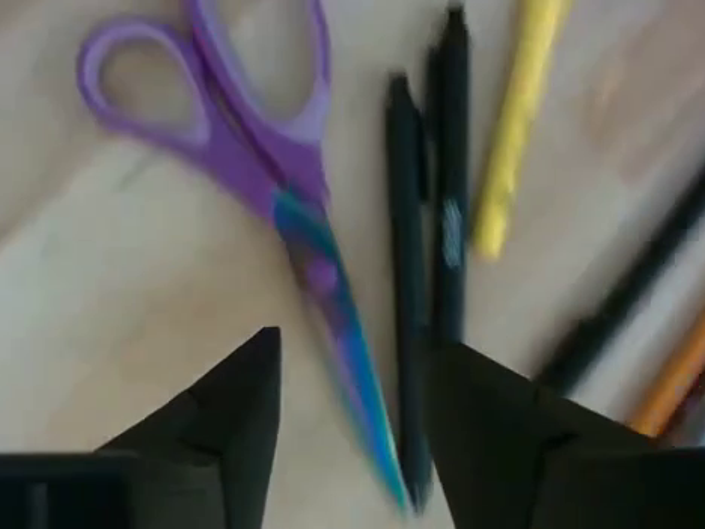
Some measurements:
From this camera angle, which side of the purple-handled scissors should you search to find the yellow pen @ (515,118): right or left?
right
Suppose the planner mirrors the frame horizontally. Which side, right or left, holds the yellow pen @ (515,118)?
left
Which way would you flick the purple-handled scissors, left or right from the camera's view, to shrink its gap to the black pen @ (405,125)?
right
